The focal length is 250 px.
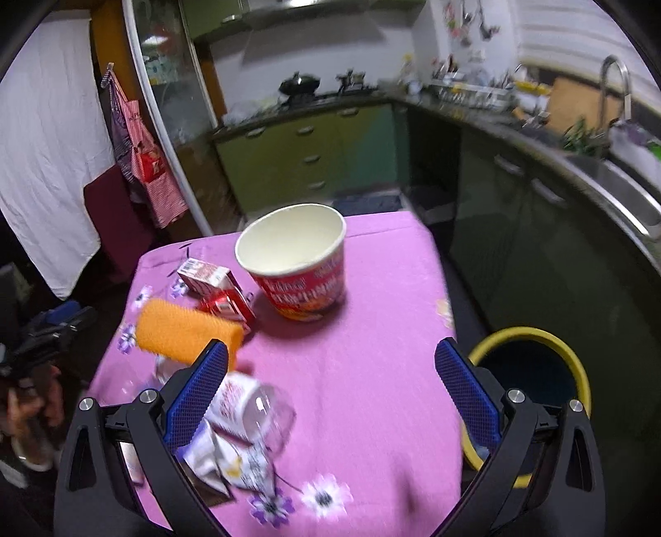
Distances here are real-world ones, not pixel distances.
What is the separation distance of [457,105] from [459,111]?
0.678 ft

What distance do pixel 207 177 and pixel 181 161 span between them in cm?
31.0

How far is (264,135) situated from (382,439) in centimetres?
181.5

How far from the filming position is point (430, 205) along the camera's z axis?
1351 millimetres

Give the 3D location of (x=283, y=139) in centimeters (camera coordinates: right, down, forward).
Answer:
(-32.7, -92.9, 158.8)

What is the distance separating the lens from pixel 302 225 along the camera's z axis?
0.355m

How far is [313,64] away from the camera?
1.576 m

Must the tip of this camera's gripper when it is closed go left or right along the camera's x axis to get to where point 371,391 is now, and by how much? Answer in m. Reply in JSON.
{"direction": "right", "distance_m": 0.044}

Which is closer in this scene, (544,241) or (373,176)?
(544,241)

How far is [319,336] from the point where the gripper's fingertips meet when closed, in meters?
0.203

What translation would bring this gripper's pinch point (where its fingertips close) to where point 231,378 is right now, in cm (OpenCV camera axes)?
(-10.4, 7.3, 10.5)

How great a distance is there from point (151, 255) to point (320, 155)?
4.800 ft

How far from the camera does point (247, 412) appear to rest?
0.212 meters

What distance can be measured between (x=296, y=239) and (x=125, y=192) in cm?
131.0

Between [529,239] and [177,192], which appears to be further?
[177,192]

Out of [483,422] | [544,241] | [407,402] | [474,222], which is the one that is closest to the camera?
[483,422]

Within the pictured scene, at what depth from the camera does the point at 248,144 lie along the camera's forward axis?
5.186 feet

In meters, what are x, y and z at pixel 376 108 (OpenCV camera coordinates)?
(0.311, -1.119, 1.466)

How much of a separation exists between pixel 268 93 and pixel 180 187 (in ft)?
3.989

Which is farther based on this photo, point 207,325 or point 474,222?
point 474,222

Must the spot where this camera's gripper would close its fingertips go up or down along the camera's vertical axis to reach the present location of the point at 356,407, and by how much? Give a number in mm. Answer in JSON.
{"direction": "down", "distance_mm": 111}

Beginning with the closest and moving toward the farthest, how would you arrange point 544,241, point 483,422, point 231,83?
point 483,422 < point 544,241 < point 231,83

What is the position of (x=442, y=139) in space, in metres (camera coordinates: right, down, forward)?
(0.500, -0.598, 0.953)

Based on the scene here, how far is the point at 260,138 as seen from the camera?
155.9 centimetres

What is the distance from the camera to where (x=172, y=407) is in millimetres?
63

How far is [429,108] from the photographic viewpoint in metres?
0.957

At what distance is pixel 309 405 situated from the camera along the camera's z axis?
262 millimetres
